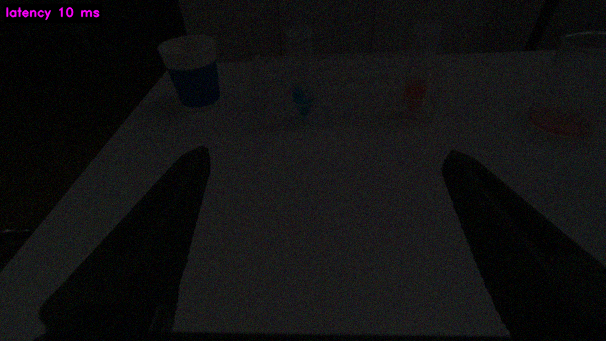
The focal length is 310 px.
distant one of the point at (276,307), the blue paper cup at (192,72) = The blue paper cup at (192,72)
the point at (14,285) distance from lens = 10.2 inches
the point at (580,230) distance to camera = 10.9 inches
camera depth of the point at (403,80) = 15.4 inches
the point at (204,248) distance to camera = 11.0 inches
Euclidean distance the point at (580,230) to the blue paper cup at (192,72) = 18.4 inches
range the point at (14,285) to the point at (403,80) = 17.8 inches
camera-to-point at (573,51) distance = 13.2 inches
